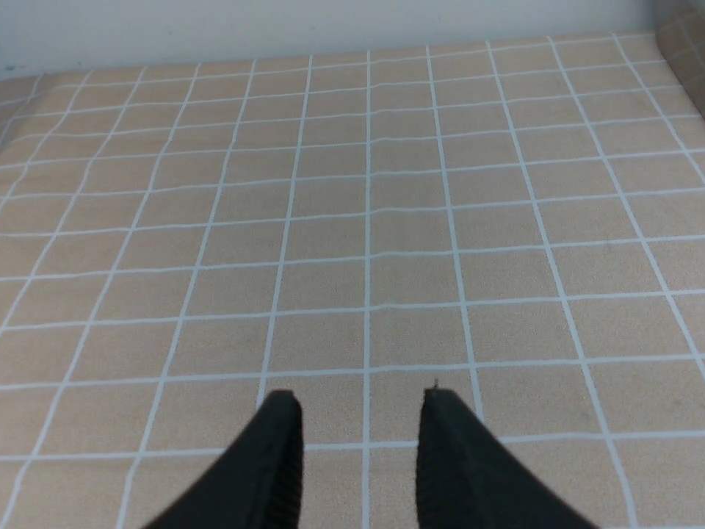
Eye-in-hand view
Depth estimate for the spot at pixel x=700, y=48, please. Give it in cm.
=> Approx. 40.0 centimetres
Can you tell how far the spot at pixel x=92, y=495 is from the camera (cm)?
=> Approx. 26.6 centimetres
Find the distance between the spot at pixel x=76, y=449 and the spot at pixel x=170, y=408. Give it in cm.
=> Approx. 4.2 centimetres
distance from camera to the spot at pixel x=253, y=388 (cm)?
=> Approx. 30.0 centimetres
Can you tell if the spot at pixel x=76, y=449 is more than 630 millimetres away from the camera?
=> No
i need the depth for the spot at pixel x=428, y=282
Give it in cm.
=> Approx. 34.1 centimetres
